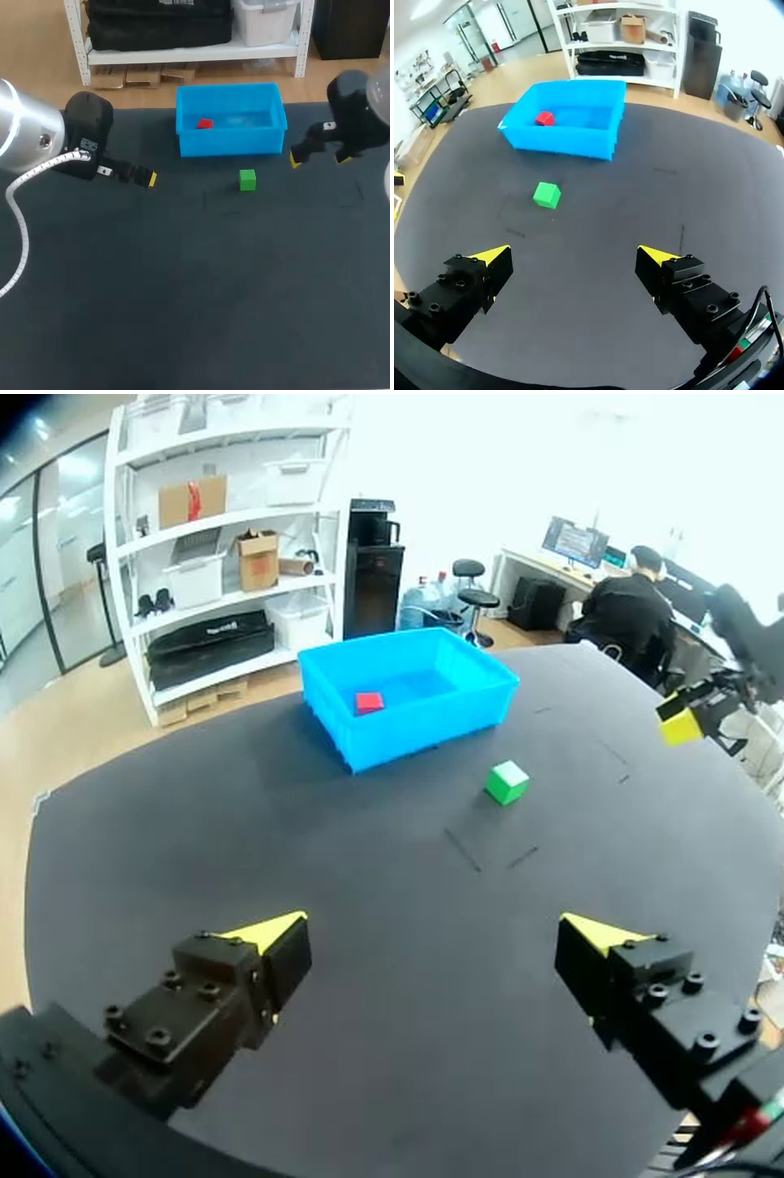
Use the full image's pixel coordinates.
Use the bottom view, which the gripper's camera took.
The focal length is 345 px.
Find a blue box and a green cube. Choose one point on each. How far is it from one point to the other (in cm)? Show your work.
Blue box: pixel (386, 727), depth ≈ 33.0 cm
Green cube: pixel (507, 781), depth ≈ 33.7 cm
Gap in the image plane ≈ 13.0 cm
Depth gap = 33.7 − 33.0 = 0.7 cm
Straight-line distance = √(gap in the image plane² + depth gap²) = √(13.0² + 0.7²) = 13.0 cm
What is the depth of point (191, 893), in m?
0.235
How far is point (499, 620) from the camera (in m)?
2.731
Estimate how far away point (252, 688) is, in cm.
159.6
